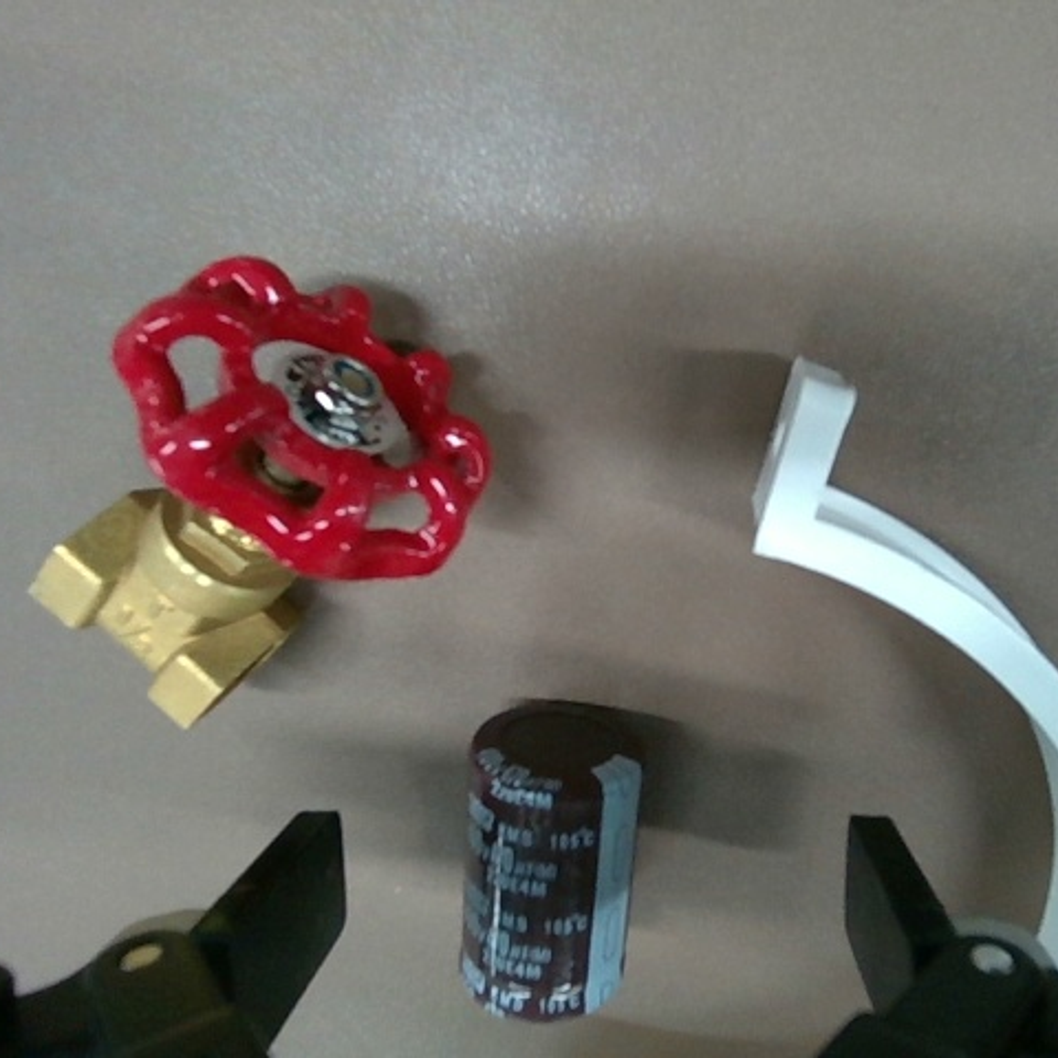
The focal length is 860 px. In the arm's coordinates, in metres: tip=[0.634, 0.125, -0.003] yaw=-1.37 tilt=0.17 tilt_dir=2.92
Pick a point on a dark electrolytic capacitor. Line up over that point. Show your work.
Dark electrolytic capacitor: pixel (552, 860)
Spot straight below the gripper: (594, 861)
Error right in the picture ≈ -0.002 m
Error up in the picture ≈ 0.018 m
Picture right, in the arm's axes = (cos(yaw), sin(yaw)) = (cos(-1.37), sin(-1.37)) = (0.199, -0.980)
Picture up, in the arm's axes = (-sin(yaw), cos(yaw)) = (0.980, 0.199)
Move = error right * picture right + error up * picture up = -0.002 * (0.199, -0.980) + 0.018 * (0.980, 0.199) = (0.017, 0.006) m
New position = tip + move = (0.634, 0.125) + (0.017, 0.006) = (0.651, 0.131) m
Length of the move = sqrt(0.017^2 + 0.006^2) = 0.018 m
Lined up before moving (within 0.02 m)? 0.018 < 0.02, so yes
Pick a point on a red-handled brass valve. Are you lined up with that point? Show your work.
Red-handled brass valve: pixel (300, 430)
Spot straight below the gripper: (594, 861)
Error right in the picture ≈ -0.028 m
Error up in the picture ≈ 0.088 m
Picture right, in the arm's axes = (cos(yaw), sin(yaw)) = (cos(-1.37), sin(-1.37)) = (0.199, -0.980)
Picture up, in the arm's axes = (-sin(yaw), cos(yaw)) = (0.980, 0.199)
Move = error right * picture right + error up * picture up = -0.028 * (0.199, -0.980) + 0.088 * (0.980, 0.199) = (0.081, 0.045) m
New position = tip + move = (0.634, 0.125) + (0.081, 0.045) = (0.715, 0.170) m
Length of the move = sqrt(0.081^2 + 0.045^2) = 0.093 m
Lined up (within 0.02 m)? 0.093 >= 0.02, so no
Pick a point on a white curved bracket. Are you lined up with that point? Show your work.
White curved bracket: pixel (973, 640)
Spot straight below the gripper: (594, 861)
Error right in the picture ≈ 0.060 m
Error up in the picture ≈ 0.055 m
Picture right, in the arm's axes = (cos(yaw), sin(yaw)) = (cos(-1.37), sin(-1.37)) = (0.199, -0.980)
Picture up, in the arm's axes = (-sin(yaw), cos(yaw)) = (0.980, 0.199)
Move = error right * picture right + error up * picture up = 0.060 * (0.199, -0.980) + 0.055 * (0.980, 0.199) = (0.066, -0.048) m
New position = tip + move = (0.634, 0.125) + (0.066, -0.048) = (0.700, 0.077) m
Length of the move = sqrt(0.066^2 + (-0.048)^2) = 0.082 m
Lined up (within 0.02 m)? 0.082 >= 0.02, so no
